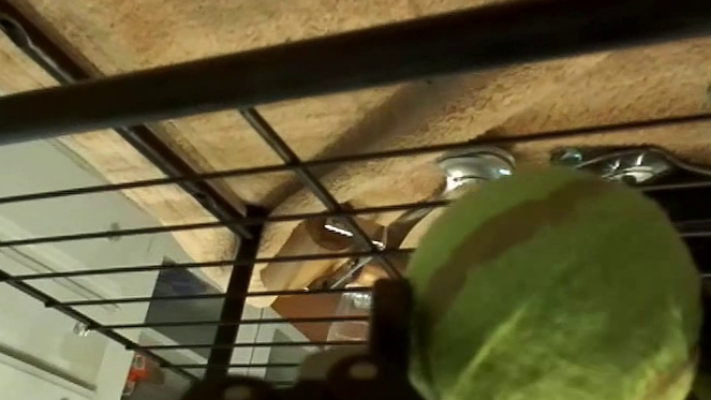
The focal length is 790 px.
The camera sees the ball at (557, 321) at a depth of 0.141m.
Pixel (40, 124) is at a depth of 0.237m.
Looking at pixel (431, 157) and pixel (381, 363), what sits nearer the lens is pixel (381, 363).
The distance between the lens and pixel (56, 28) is 0.412m.
